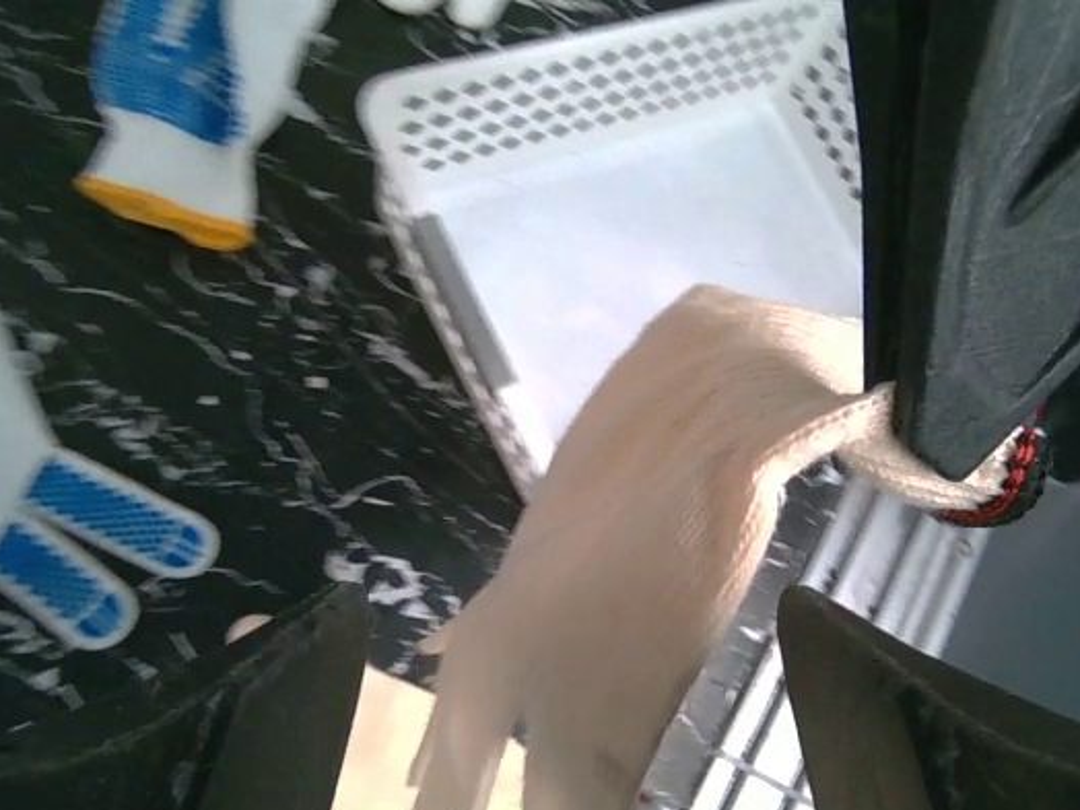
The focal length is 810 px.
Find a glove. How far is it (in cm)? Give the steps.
Pixel: (190, 77)
Edge pixels: (92, 64), (275, 126)
Apparent size = √((275 - 92)² + (126 - 64)²) = 193 px
Actual size ≈ 9.2 cm
Distance from the camera = focal length · actual size / apparent size = 810 · 9.2 / 193 = 38.6 cm
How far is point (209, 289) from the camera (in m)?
0.381
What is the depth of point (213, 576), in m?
0.352
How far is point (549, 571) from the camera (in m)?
0.152
